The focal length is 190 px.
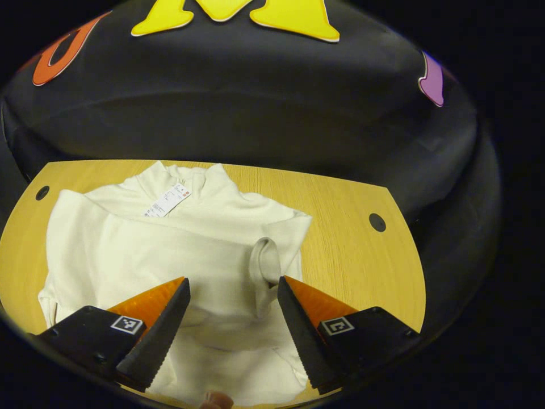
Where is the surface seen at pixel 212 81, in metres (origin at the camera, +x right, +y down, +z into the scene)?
(-0.076, -0.207, 0.199)

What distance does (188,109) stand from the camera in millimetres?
237

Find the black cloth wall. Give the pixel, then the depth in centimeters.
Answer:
(240, 113), 23.7 centimeters

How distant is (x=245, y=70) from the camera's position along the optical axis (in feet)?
0.595

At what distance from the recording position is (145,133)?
0.888 ft

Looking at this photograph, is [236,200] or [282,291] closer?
[282,291]

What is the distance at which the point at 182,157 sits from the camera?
1.040 ft

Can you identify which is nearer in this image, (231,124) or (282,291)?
(282,291)

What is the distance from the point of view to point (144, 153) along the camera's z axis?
30.9 centimetres

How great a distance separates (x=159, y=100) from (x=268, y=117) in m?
0.196

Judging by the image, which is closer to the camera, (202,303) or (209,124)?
(202,303)

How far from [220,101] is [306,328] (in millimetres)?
304

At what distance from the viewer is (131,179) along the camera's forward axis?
24.8 cm

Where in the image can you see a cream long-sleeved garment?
(144, 255)

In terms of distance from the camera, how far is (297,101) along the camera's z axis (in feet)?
0.706

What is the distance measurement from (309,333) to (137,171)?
1.335 feet

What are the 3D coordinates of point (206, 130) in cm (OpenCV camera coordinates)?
(-10.4, -14.2, 26.5)

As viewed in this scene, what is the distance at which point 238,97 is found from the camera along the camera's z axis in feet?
0.705

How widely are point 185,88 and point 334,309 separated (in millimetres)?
352

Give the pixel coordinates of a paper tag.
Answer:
(167, 200)

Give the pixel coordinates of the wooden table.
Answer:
(354, 255)
